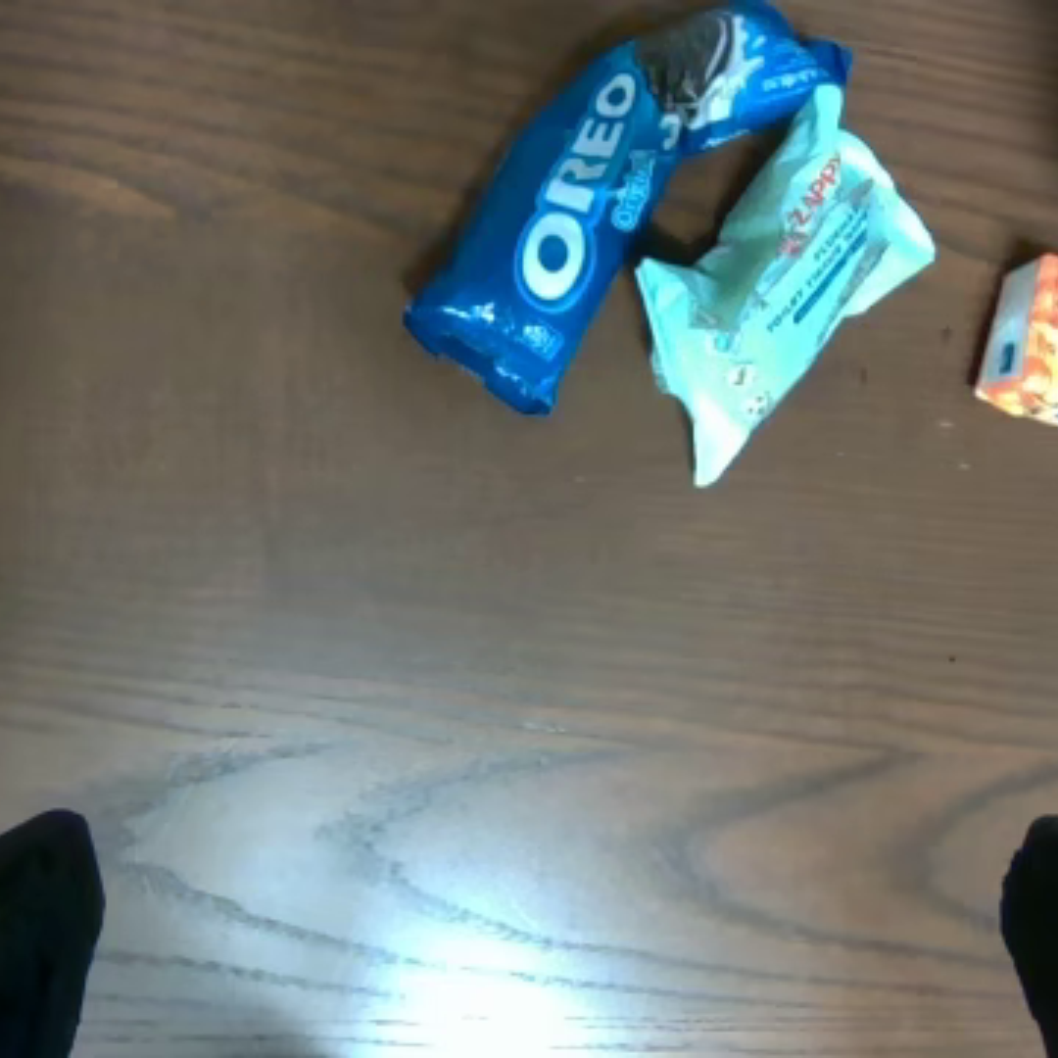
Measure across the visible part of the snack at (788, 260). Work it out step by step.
True size ≈ 10.4 cm
Opposite edges: (661, 388), (881, 168)
Apparent size = √((881 − 661)² + (388 − 168)²) = 311 px
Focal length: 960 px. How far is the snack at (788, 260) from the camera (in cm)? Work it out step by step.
Depth = focal length × true size ÷ apparent size = 960 × 10.4 ÷ 311 = 32.1 cm
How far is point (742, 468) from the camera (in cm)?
35.8
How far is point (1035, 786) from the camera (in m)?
0.373
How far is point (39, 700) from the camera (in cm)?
32.4
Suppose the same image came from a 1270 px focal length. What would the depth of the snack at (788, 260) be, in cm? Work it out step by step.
Depth = focal length × true size ÷ apparent size = 1270 × 10.4 ÷ 311 = 42.5 cm
